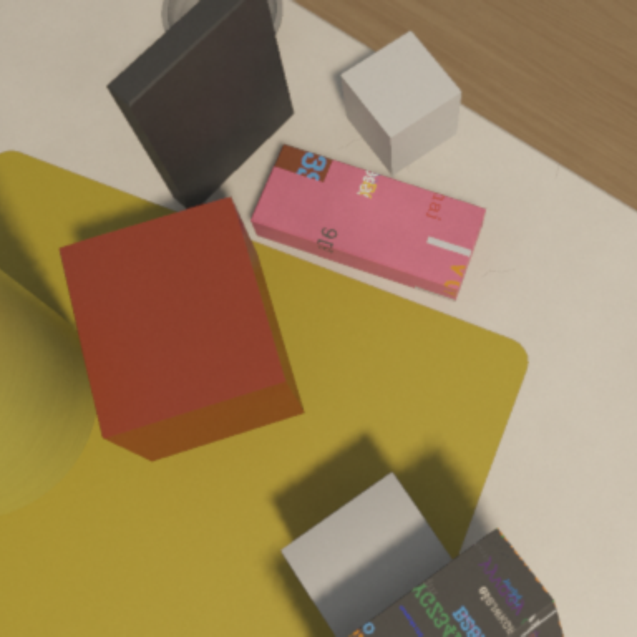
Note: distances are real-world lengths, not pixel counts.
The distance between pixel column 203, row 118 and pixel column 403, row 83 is 8.5 centimeters.
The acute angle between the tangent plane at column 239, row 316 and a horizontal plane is 0 degrees.
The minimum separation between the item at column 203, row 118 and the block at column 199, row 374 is 2.8 centimeters.
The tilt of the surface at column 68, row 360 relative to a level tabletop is 90 degrees.
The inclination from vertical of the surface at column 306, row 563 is 90 degrees.
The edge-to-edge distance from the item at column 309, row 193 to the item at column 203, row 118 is 1.4 centimeters.
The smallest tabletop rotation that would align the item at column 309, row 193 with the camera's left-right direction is 21 degrees.
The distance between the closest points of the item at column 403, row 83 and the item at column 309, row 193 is 0.9 centimeters.
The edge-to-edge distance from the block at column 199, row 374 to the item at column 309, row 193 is 0.8 centimeters.
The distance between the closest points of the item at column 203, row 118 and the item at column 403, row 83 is 2.4 centimeters.
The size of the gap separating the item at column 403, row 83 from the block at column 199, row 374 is 7.0 centimeters.
